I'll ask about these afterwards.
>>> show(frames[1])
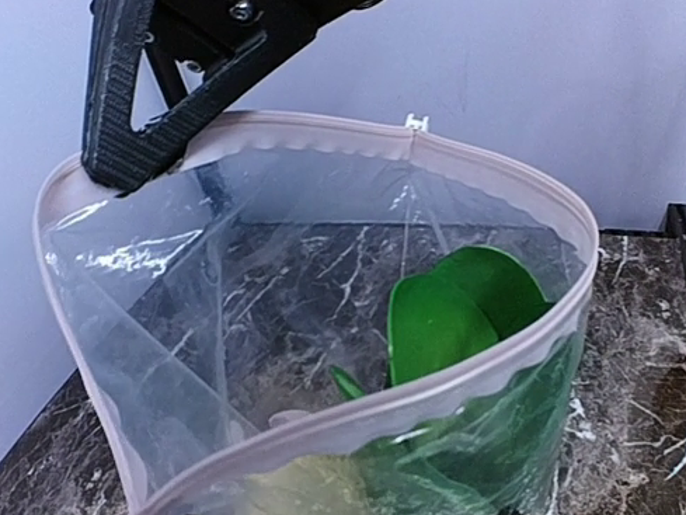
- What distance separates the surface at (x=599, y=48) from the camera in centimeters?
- Roughly 46.9 cm from the viewpoint.
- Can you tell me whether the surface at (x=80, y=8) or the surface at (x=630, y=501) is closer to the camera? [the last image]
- I'd say the surface at (x=630, y=501).
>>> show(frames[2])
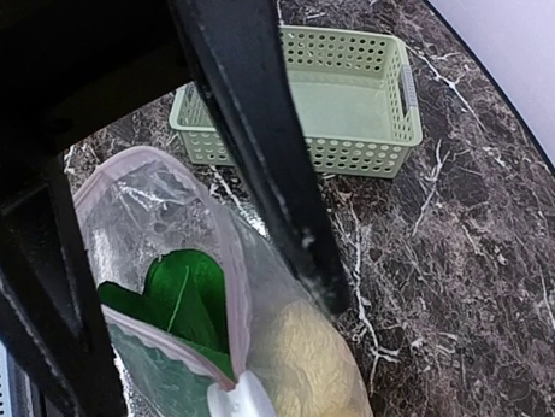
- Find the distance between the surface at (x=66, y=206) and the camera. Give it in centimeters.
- About 9.2 cm from the camera.
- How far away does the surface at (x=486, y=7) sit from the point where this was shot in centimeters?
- Somewhere near 62.4 cm.
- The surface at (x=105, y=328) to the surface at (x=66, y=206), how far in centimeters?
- Roughly 3.4 cm.
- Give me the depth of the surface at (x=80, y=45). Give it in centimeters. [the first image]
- It's roughly 58.7 cm from the lens.
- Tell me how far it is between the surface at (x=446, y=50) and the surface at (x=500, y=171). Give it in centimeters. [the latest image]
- About 26.9 cm apart.
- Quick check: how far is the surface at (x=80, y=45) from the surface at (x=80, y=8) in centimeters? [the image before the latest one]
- Straight line: 6.1 cm.
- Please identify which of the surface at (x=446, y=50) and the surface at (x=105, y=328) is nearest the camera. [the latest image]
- It's the surface at (x=105, y=328).
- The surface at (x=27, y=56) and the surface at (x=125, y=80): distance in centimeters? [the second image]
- About 2.9 cm, straight-line.
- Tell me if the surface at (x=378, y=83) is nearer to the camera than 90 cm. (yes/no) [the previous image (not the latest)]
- Yes
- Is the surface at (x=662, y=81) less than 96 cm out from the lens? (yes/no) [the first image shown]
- Yes
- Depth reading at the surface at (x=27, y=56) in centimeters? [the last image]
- About 7.4 cm.
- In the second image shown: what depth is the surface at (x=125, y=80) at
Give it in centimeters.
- Maybe 9.9 cm.
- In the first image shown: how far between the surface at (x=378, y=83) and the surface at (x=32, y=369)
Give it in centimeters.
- Around 60.3 cm, point to point.
